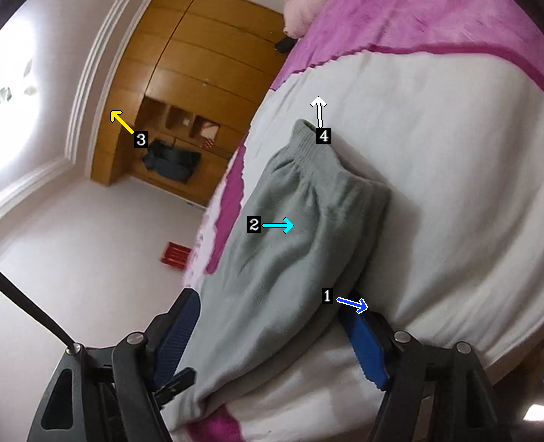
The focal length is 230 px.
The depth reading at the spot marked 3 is 2385 mm.
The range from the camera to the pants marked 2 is 134 mm.
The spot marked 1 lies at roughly 87 mm from the camera.
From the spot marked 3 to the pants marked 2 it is 3488 mm.
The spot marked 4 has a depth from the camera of 230 mm.
